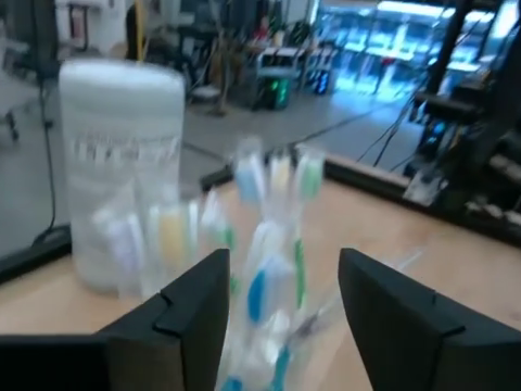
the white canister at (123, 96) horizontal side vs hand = left
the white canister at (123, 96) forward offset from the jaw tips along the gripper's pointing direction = 190 millimetres
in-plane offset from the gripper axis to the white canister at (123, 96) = left by 111 millimetres, up by 37 millimetres
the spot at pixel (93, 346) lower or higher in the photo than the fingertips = lower
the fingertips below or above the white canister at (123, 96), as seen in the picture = below
